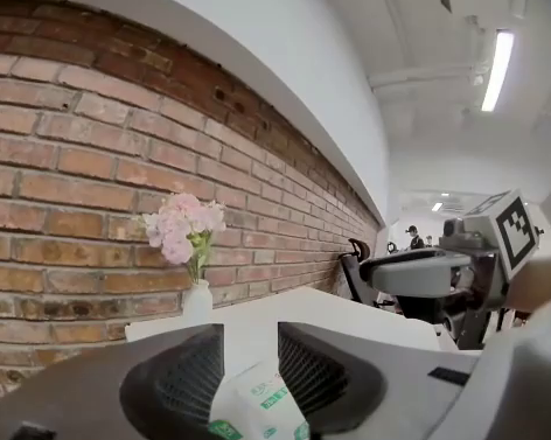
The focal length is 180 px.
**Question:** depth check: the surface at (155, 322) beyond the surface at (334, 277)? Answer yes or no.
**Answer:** no

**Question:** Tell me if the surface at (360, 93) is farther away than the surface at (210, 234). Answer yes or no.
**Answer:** yes

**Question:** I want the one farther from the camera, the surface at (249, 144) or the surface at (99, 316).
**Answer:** surface at (249, 144)

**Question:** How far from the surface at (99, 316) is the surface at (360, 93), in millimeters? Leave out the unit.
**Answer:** 1893

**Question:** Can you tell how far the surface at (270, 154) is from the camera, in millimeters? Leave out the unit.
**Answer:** 633

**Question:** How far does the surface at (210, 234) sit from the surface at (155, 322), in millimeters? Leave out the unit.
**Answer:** 273

